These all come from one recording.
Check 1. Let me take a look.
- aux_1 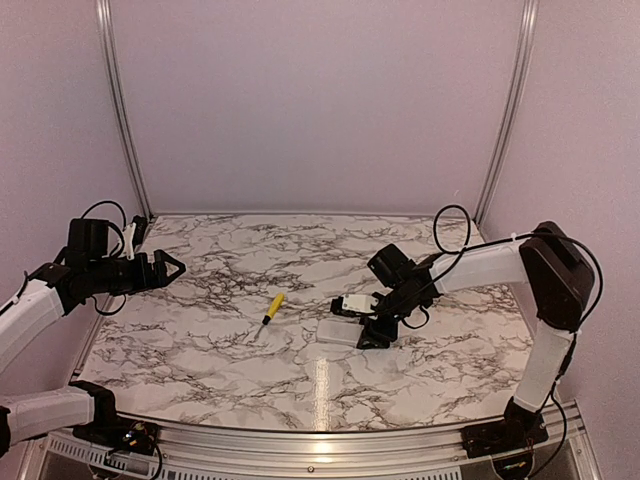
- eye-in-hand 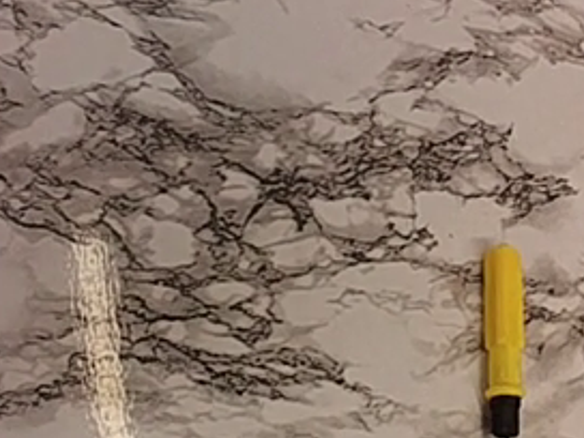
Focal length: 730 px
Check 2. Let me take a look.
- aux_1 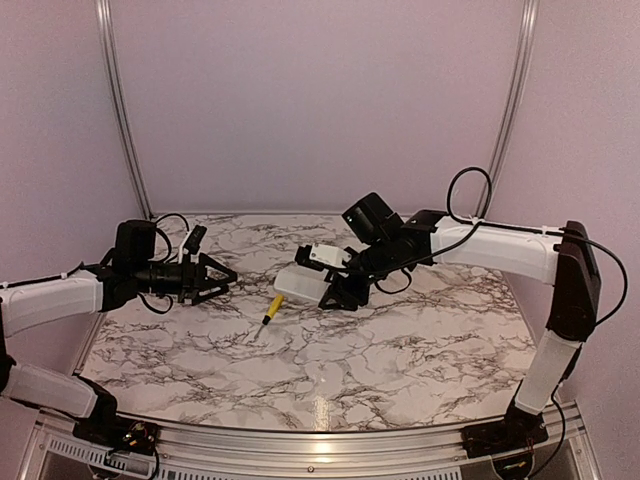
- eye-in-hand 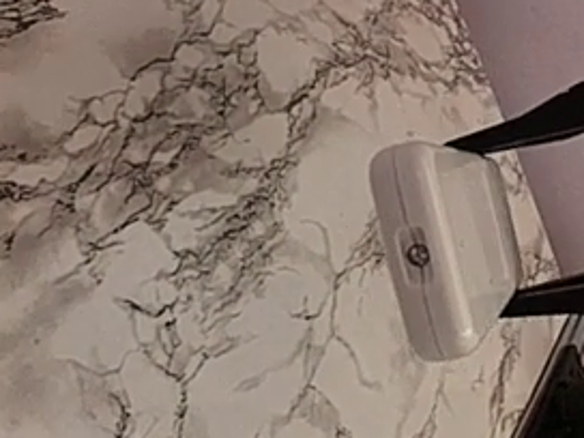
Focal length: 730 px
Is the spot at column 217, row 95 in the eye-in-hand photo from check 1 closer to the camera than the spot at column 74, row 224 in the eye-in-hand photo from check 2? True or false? False.
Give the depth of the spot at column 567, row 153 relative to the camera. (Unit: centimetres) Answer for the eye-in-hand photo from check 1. 43.3 cm.
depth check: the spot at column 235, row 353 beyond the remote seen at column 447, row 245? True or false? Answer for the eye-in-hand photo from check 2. True.
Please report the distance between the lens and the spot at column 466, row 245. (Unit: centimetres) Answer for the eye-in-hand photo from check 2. 17.8 cm.
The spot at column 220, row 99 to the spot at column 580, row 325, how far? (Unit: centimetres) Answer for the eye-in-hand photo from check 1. 22.9 cm.
